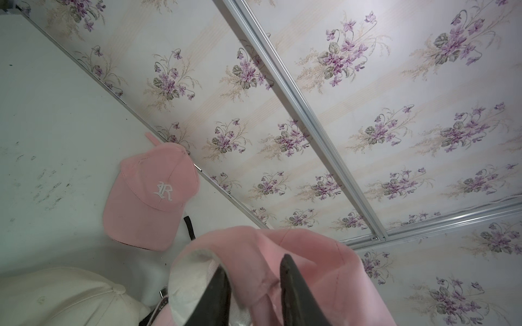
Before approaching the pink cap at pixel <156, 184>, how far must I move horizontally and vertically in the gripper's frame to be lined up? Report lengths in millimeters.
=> left 234 millimeters and down 148 millimeters
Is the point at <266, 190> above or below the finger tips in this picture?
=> above
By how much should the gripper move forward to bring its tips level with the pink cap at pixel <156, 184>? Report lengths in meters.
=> 0.294 meters
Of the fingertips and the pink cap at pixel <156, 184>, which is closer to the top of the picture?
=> the pink cap at pixel <156, 184>
